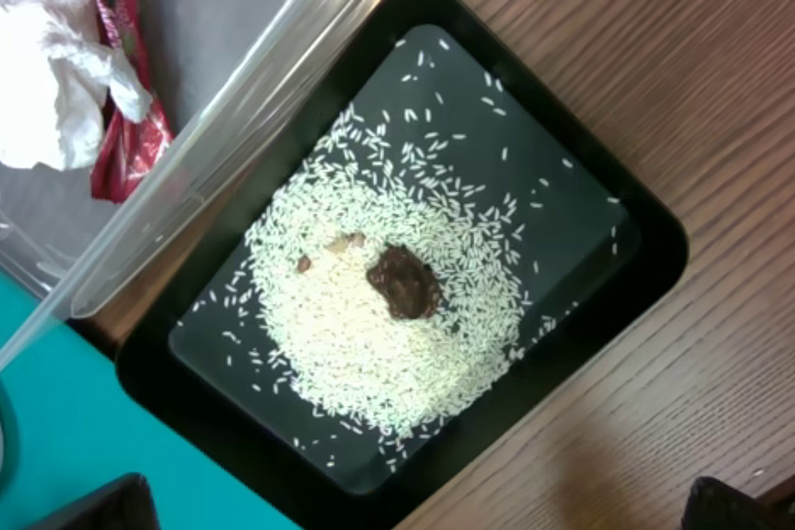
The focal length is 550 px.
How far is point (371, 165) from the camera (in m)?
0.296
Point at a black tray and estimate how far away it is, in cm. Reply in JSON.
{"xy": [347, 500], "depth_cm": 36.6}
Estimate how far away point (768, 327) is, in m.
0.309
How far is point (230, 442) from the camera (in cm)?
34.3
